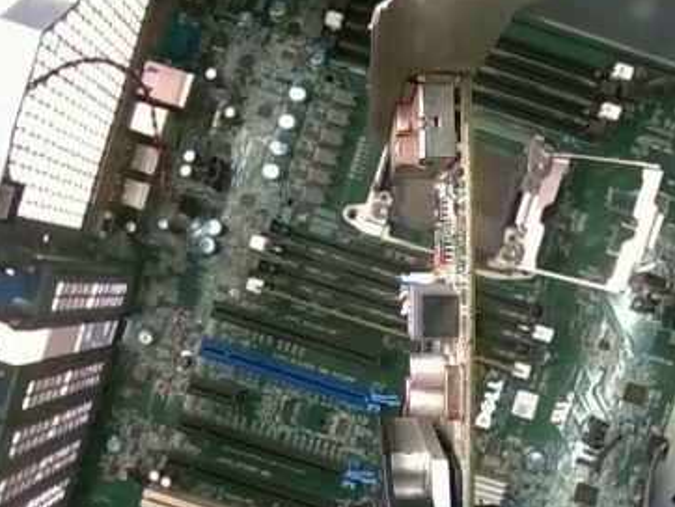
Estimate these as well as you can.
the depth at the processor socket at column 567, row 215?
Options: 0.798 m | 0.177 m | 0.375 m | 0.083 m
0.375 m

Please determine how far apart the processor socket at column 567, row 215 and the surface at column 562, row 137 are.
Options: 0.018 m | 0.040 m
0.040 m

Distance to the surface at column 299, row 343 exceeds distance to the surface at column 411, row 437 by how much?
Options: 0.234 m | 0.391 m
0.234 m

Distance of the surface at column 562, row 137 from the lens?
Options: 0.773 m | 0.183 m | 0.376 m
0.376 m

Distance of the surface at column 485, row 254 relative to the surface at column 420, row 220?
Options: 0.019 m | 0.074 m | 0.037 m | 0.145 m
0.037 m

depth from camera for the surface at column 138, row 297
Options: 0.384 m | 0.223 m
0.384 m

